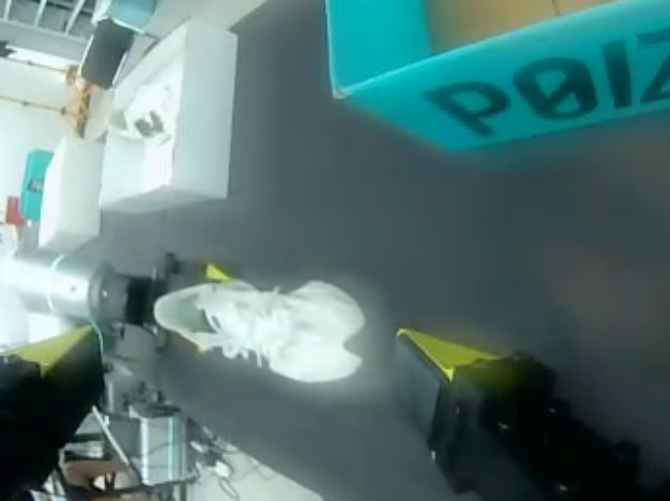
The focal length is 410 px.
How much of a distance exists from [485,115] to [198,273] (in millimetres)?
432

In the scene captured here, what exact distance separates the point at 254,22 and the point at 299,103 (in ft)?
0.71

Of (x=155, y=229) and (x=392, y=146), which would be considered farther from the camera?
(x=155, y=229)

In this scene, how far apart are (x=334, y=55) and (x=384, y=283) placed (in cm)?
23.2

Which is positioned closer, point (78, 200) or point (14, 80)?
point (78, 200)

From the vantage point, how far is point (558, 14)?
273 millimetres

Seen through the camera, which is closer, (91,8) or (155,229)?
(155,229)

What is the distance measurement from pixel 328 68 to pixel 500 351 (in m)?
0.38

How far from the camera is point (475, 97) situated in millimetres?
242

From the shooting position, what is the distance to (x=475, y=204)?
13.64 inches

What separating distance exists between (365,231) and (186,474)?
85.46 inches

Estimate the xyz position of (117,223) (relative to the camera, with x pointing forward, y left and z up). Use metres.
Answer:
(0.957, 0.564, 0.059)

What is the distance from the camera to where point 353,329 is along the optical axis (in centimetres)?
38.0

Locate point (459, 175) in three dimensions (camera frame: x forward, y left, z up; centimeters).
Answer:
(35.7, -11.5, 6.4)

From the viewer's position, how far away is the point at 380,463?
0.39 meters

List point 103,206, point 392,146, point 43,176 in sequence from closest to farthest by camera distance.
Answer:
point 392,146 < point 103,206 < point 43,176

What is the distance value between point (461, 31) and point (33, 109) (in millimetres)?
4759

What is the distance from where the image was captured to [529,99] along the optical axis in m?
0.24

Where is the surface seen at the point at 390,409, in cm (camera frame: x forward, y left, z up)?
(39.3, -6.1, -16.1)

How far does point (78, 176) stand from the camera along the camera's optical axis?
1.05 m

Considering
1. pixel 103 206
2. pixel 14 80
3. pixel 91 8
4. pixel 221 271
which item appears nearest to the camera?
pixel 221 271

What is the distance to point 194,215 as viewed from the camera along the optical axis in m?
0.67

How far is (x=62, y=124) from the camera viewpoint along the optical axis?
11.928ft
